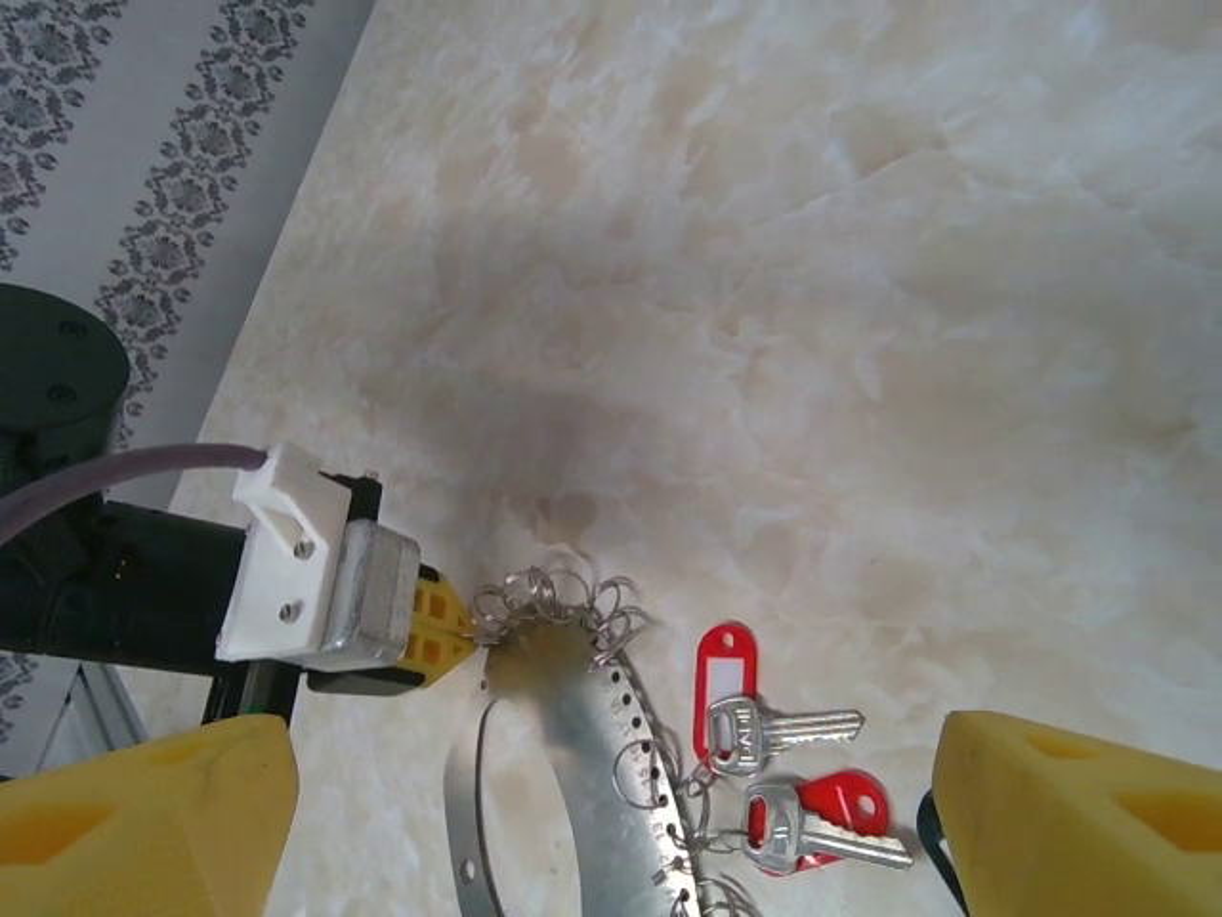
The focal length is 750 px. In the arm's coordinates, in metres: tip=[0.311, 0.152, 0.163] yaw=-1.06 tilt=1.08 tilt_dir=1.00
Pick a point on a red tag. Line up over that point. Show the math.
Red tag: at (728, 658)
Spot straight below the gripper: (994, 782)
Error right in the image: about -0.078 m
Error up in the image: about 0.043 m
Image right, in the arm's axes = (cos(yaw), sin(yaw)) = (cos(-1.06), sin(-1.06)) = (0.489, -0.872)
Image up, in the arm's axes = (-sin(yaw), cos(yaw)) = (0.872, 0.489)
Move = error right * image right + error up * image up = -0.078 * (0.489, -0.872) + 0.043 * (0.872, 0.489) = (-0.001, 0.089) m
Goal = tip + move = (0.311, 0.152) + (-0.001, 0.089) = (0.310, 0.241) m
Length of the move = sqrt((-0.001)^2 + 0.089^2) = 0.089 m
Lined up to begin with (within 0.02 m)? 0.089 >= 0.02, so no
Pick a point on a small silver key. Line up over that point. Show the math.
Small silver key: at (749, 734)
Spot straight below the gripper: (994, 782)
Error right in the image: about -0.073 m
Error up in the image: about 0.017 m
Image right, in the arm's axes = (cos(yaw), sin(yaw)) = (cos(-1.06), sin(-1.06)) = (0.489, -0.872)
Image up, in the arm's axes = (-sin(yaw), cos(yaw)) = (0.872, 0.489)
Move = error right * image right + error up * image up = -0.073 * (0.489, -0.872) + 0.017 * (0.872, 0.489) = (-0.021, 0.072) m
Goal = tip + move = (0.311, 0.152) + (-0.021, 0.072) = (0.290, 0.224) m
Length of the move = sqrt((-0.021)^2 + 0.072^2) = 0.075 m
Lined up to begin with (within 0.02 m)? 0.075 >= 0.02, so no
